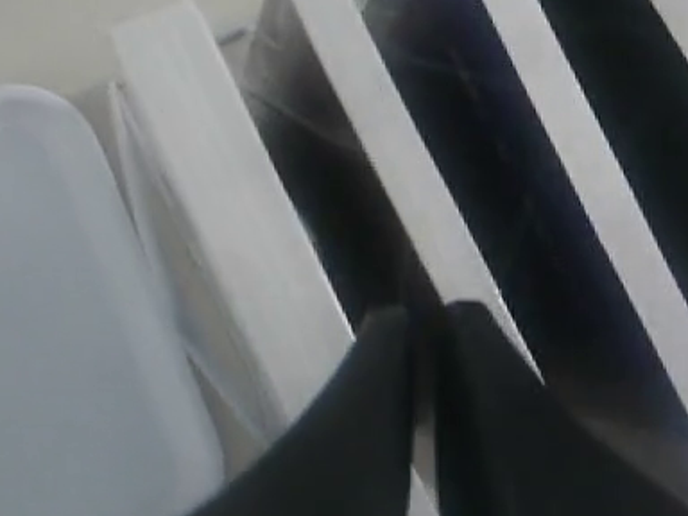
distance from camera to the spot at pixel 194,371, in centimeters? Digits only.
37.0

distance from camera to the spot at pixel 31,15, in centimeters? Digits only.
37.4

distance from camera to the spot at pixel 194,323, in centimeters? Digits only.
37.1

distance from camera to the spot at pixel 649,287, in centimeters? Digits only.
17.5

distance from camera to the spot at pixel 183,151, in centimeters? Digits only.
17.1

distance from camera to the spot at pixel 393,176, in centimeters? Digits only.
17.2

